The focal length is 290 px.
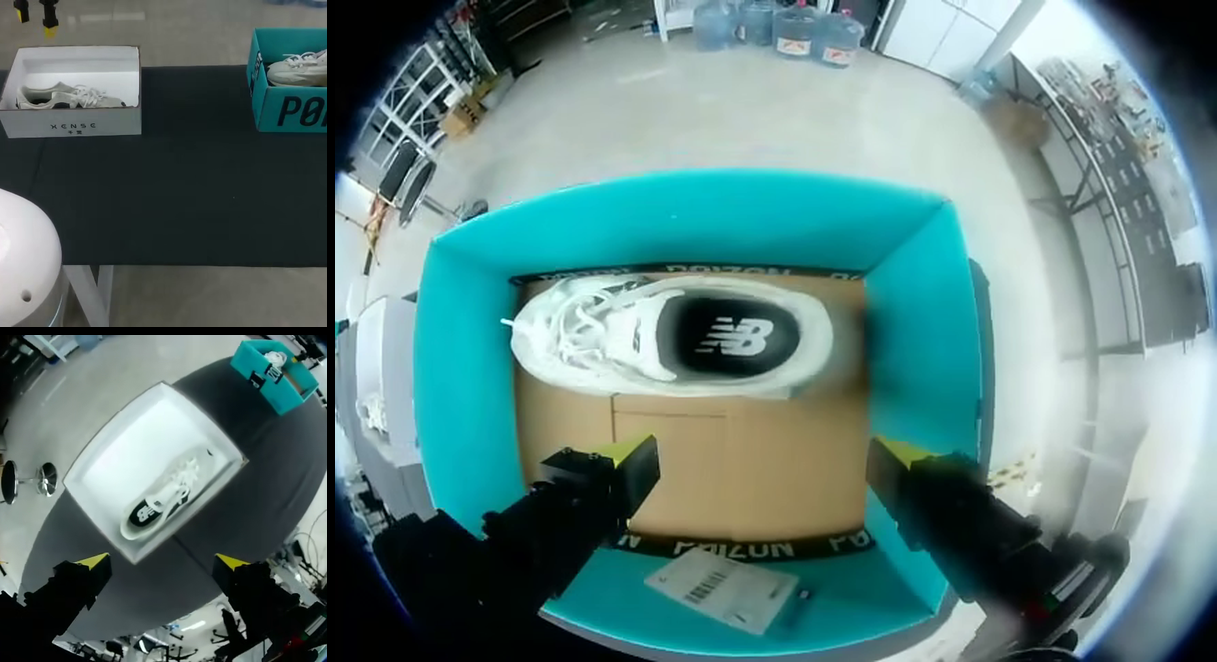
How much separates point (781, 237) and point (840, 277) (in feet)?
0.315

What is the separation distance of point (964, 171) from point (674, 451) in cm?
53.4

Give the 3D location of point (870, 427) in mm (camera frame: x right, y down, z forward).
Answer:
(101, 90, 263)

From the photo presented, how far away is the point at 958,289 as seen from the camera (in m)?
0.140

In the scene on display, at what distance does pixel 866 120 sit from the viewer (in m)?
0.308

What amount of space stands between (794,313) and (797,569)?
0.720ft

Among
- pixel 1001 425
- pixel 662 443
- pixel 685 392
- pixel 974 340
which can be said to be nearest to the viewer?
pixel 974 340

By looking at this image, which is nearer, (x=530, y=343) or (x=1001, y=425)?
(x=530, y=343)

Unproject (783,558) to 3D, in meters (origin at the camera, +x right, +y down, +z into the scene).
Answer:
(0.016, 0.207, 0.212)

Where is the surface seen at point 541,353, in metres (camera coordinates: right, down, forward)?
(-0.183, 0.015, 0.184)

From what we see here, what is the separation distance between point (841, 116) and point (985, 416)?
439 millimetres

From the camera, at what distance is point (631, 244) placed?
0.200 m

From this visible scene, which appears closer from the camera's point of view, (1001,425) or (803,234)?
(803,234)

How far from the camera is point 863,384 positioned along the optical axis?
0.880ft

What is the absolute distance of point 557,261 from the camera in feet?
0.697

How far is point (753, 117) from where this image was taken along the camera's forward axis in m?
0.293

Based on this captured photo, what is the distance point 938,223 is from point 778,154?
217 mm

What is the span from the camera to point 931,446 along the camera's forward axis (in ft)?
0.529

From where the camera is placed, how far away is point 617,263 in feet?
0.764

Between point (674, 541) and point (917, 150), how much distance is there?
1.856 ft

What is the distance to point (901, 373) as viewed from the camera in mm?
208

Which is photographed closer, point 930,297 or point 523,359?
point 930,297

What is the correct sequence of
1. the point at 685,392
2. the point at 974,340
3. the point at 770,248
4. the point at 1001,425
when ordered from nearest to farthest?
the point at 974,340
the point at 685,392
the point at 770,248
the point at 1001,425
